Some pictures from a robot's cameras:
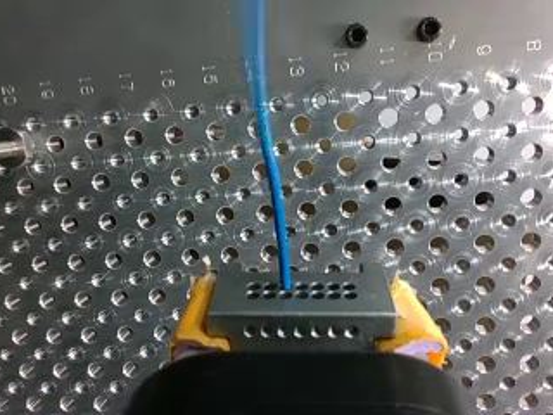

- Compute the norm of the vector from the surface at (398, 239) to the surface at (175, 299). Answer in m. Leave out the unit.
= 0.116
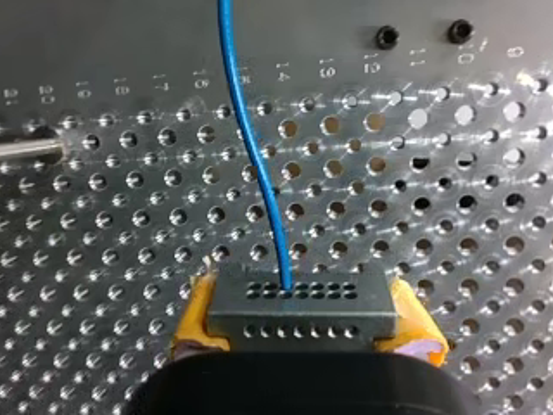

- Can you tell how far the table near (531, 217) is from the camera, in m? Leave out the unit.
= 0.232
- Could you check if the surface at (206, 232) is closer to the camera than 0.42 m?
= yes
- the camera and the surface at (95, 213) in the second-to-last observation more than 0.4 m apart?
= no
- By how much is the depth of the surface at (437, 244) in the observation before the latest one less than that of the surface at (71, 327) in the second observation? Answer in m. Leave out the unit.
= 0.047
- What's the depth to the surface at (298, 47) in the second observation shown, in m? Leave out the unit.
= 0.237
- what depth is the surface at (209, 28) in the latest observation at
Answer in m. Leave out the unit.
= 0.243
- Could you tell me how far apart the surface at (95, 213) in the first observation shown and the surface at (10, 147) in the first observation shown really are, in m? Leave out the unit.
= 0.048
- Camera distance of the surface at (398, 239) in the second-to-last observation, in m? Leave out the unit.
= 0.243
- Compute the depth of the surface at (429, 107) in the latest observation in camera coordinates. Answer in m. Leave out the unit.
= 0.231
